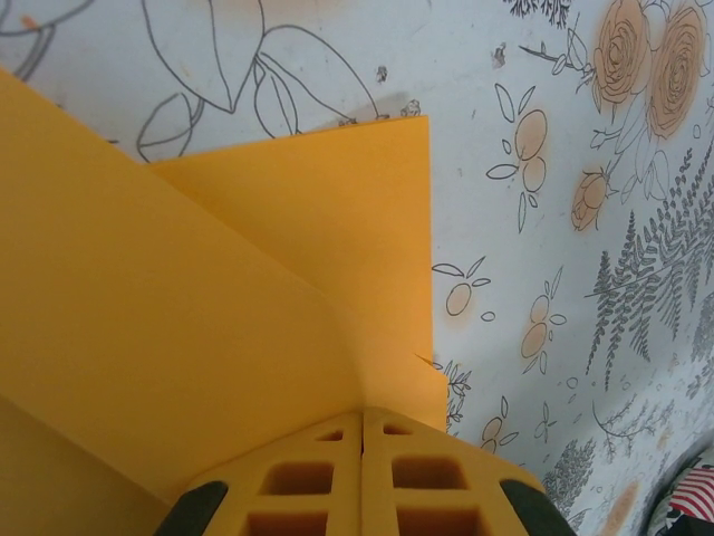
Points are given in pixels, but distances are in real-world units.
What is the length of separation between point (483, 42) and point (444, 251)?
0.139 feet

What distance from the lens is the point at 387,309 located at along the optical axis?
0.09 metres

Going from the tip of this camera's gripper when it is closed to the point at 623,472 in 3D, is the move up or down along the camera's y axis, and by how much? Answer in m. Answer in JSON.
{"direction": "down", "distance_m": 0.075}

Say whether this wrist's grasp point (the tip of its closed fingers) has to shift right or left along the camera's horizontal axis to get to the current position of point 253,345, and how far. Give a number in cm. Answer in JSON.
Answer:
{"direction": "left", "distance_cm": 1.8}

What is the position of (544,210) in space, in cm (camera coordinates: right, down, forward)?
(5.1, -1.5, 11.6)

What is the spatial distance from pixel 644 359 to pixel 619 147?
118mm

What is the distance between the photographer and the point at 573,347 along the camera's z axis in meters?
0.15

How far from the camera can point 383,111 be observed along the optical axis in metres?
0.08

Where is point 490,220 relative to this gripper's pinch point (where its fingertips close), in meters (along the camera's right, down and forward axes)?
(0.030, -0.046, 0.009)

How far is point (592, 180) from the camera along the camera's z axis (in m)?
0.13

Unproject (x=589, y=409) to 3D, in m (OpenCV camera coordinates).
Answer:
(0.096, 0.057, 0.176)

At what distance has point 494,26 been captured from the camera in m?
0.09

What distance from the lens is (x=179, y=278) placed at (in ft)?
0.20

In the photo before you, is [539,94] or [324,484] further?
[539,94]

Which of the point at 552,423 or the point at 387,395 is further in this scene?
the point at 552,423

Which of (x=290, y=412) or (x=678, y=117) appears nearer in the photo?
(x=290, y=412)

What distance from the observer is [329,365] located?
8.1 cm

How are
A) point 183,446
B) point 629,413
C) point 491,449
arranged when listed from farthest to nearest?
point 629,413
point 491,449
point 183,446

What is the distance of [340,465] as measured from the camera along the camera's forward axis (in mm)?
68

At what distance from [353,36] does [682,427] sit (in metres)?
0.34

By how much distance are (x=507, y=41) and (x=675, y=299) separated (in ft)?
0.59

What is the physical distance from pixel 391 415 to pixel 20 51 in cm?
7.8

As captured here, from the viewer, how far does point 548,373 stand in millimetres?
144

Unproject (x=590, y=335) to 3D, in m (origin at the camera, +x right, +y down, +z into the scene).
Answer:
(0.085, 0.024, 0.156)

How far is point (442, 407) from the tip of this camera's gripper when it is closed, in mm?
25

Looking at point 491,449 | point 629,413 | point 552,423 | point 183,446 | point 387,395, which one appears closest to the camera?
point 183,446

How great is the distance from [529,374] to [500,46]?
0.310ft
